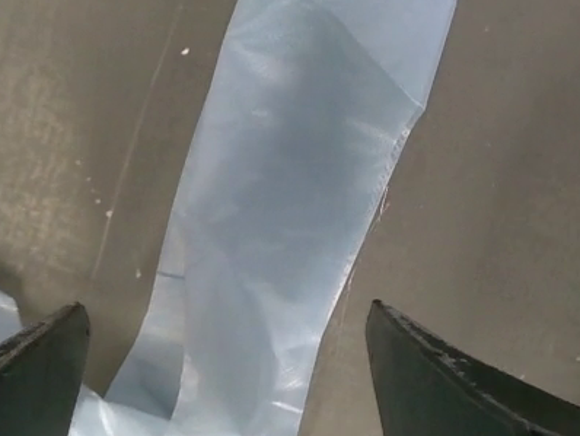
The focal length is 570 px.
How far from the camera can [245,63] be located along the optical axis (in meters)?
0.151

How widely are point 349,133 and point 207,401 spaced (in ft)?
0.328

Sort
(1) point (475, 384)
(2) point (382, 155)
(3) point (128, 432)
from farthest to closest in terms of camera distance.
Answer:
(3) point (128, 432)
(2) point (382, 155)
(1) point (475, 384)

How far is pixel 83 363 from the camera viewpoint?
13.8 cm

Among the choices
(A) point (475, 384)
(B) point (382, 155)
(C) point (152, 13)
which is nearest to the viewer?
(A) point (475, 384)

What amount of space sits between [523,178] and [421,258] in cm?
3.8

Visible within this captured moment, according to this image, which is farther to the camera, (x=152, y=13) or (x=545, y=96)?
(x=545, y=96)

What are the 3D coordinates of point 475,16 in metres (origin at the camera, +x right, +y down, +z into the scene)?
(0.048, -0.053, 0.156)

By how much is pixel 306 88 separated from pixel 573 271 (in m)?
0.107

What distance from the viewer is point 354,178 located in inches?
6.59

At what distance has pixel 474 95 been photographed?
164 millimetres

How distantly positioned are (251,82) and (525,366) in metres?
0.136

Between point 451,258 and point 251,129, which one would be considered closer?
point 251,129

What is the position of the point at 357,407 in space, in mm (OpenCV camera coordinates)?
(23, 66, 199)

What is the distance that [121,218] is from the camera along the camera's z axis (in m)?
0.161

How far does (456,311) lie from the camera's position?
0.190 meters

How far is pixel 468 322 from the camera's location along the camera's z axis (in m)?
0.192

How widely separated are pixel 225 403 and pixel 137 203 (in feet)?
0.250

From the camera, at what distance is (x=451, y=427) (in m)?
0.094

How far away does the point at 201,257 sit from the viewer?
170 mm

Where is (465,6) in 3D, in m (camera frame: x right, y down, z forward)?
(0.045, -0.055, 0.155)

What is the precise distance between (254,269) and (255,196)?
23 mm
